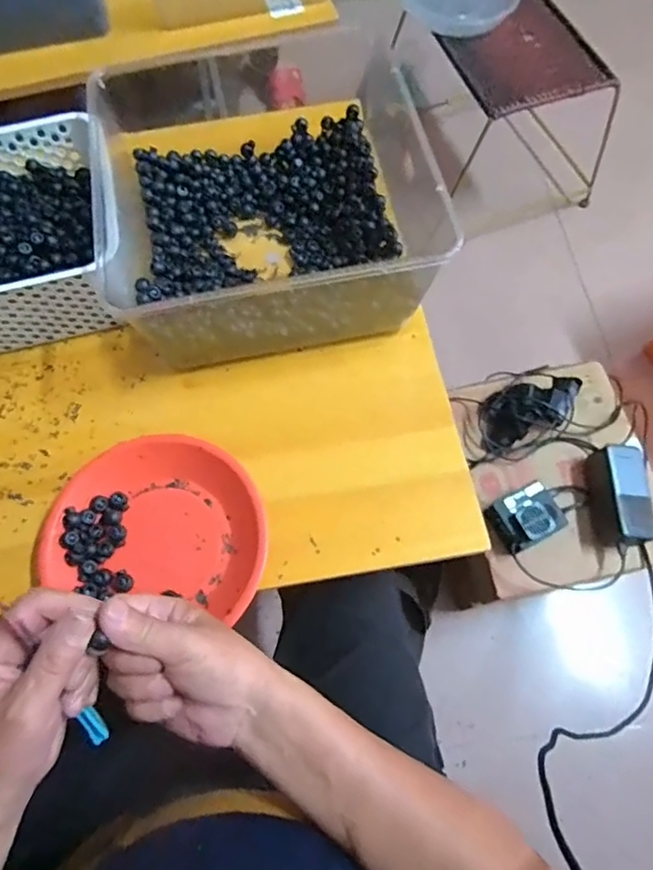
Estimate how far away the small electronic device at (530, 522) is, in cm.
73.8
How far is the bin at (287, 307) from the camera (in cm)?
56.4
